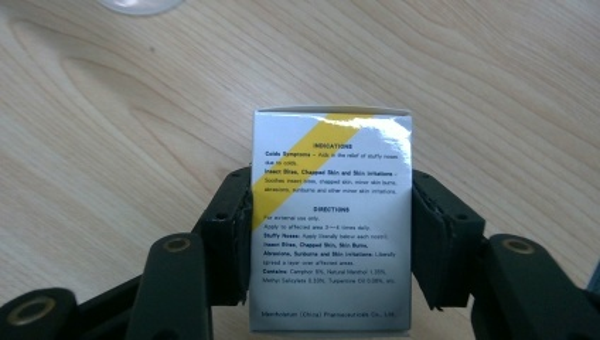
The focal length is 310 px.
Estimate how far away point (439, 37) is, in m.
0.159
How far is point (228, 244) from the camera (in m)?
0.070
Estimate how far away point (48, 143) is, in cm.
13.4
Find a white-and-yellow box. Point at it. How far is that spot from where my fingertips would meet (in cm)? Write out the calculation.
Where the fingertips would meet: pixel (323, 187), depth ≈ 11.2 cm
White-and-yellow box: pixel (331, 167), depth ≈ 8.6 cm
Ahead = object depth - fingertip depth = 8.6 - 11.2 = -2.6 cm
Right of the fingertips ≈ 0.0 cm
Down from the fingertips ≈ -0.7 cm
Straight-line distance = √(ahead² + right² + down²) = √((-2.6)² + 0.0² + (-0.7)²) = 2.7 cm
